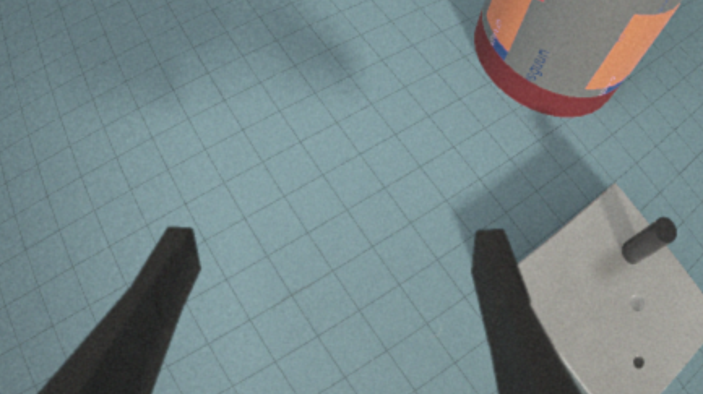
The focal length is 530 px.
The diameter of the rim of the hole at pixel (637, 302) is 0.6 cm.
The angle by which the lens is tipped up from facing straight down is 24 degrees.
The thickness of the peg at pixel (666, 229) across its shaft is 0.9 cm.
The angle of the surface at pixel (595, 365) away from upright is 90 degrees.
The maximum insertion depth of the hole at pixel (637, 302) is 0.3 cm.
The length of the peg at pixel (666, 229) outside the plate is 2.1 cm.
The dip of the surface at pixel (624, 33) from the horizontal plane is 90 degrees.
